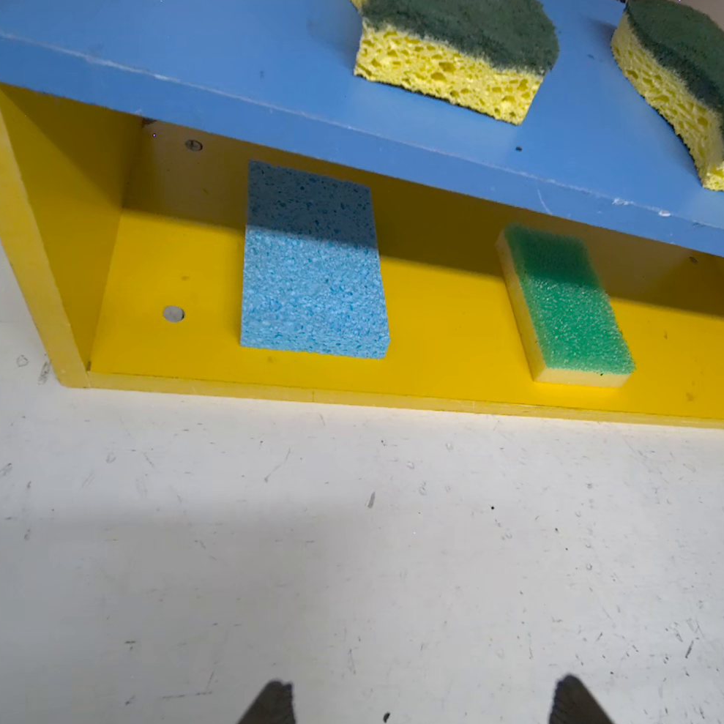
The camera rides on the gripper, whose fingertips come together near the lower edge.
Operator: What's the camera's distance to the blue sponge at (313, 285)?
[A] 26.5cm
[B] 50.2cm
[C] 95.3cm
Robot: [A]
Operator: What advance is still needed to bring the fingertips level with the bright green foam sponge at (572, 337)?
[A] 23.5cm
[B] 12.3cm
Robot: [A]
Operator: What left/right and up/down correction puts the blue sponge at (313, 285) dead ahead of the jaws?
[A] right: 5.4cm, then down: 2.7cm
[B] left: 5.4cm, then up: 2.7cm
[C] right: 5.4cm, then up: 2.7cm
[D] left: 5.4cm, then down: 2.7cm
Robot: [B]
Operator: lateral offset of the bright green foam sponge at (572, 337) from the end effector's fingertips.
[A] right: 9.9cm
[B] left: 9.9cm
Robot: [A]
